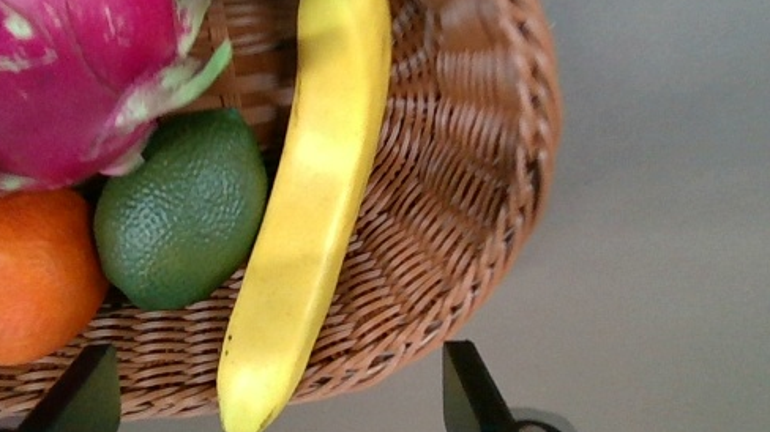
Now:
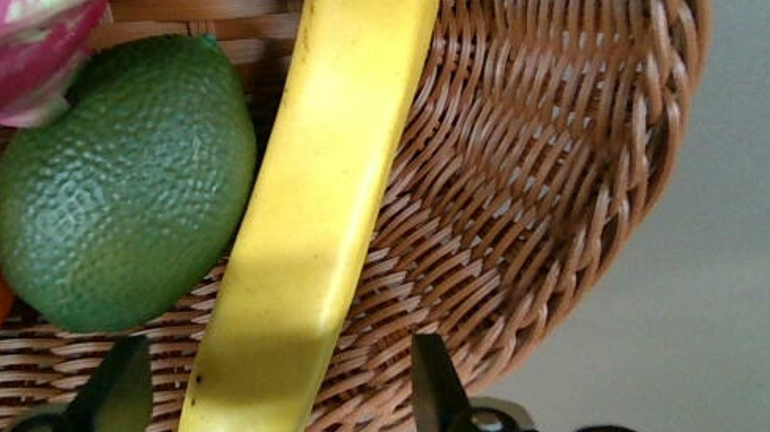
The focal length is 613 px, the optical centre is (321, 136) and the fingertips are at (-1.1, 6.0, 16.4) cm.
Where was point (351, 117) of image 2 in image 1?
[327, 163]
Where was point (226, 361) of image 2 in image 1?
[247, 327]
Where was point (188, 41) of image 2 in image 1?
[219, 115]
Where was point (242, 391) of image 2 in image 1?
[257, 346]
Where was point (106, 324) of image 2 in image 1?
[169, 301]
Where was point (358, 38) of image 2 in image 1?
[329, 111]
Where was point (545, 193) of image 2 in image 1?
[471, 210]
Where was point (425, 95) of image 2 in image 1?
[392, 140]
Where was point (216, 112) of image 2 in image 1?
[238, 162]
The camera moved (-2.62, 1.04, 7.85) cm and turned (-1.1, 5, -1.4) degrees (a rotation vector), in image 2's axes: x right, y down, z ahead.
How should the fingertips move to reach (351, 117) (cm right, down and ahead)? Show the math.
Same point in image 1: (327, 163)
Lens distortion: small
With the camera's turn undone = (327, 163) rotated by (1.1, -5, 1.4) degrees = (273, 151)
Shift in x = 273 - 351 = -78 px
Pixels from centre = 273 - 321 = -48 px
Depth = (focal length * move right - pixels from centre * move ahead) / shift = (613 * (-2.62) - (-48) * 7.85) / (-78) = (-1606.06 - (-376.8)) / (-78) = -1229.26 / (-78) = 15.8 cm
Right of the camera = (x - centre x) * depth / focal length = (351 - 321) * 15.8 / 613 = 0.8 cm
Down from the camera = (y - centre y) * depth / focal length = (117 - 136) * 15.8 / 613 = -0.5 cm
Offset = (right, down, depth) - fingertips = (0.8, -0.5, 15.8) - (-1.1, 6.0, 16.4) = (1.9, -6.5, -0.6) cm
Between the fingers? no
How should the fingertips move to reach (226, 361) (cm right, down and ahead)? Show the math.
Same point in image 1: (247, 327)
Lens distortion: small
With the camera's turn undone = (247, 327) rotated by (1.1, -5, 1.4) degrees = (188, 314)
Shift in y = 314 - 361 = -47 px
Pixels from centre = 314 - 136 = 178 px
Depth = (focal length * move down - pixels from centre * move ahead) / shift = (613 * 1.04 - 178 * 7.85) / (-47) = (637.52 - 1397.3) / (-47) = -759.78 / (-47) = 16.2 cm
Right of the camera = (x - centre x) * depth / focal length = (226 - 321) * 16.2 / 613 = -2.5 cm
Down from the camera = (y - centre y) * depth / focal length = (361 - 136) * 16.2 / 613 = 5.9 cm
Offset = (right, down, depth) - fingertips = (-2.5, 5.9, 16.2) - (-1.1, 6.0, 16.4) = (-1.4, -0.1, -0.2) cm
Between the fingers? yes
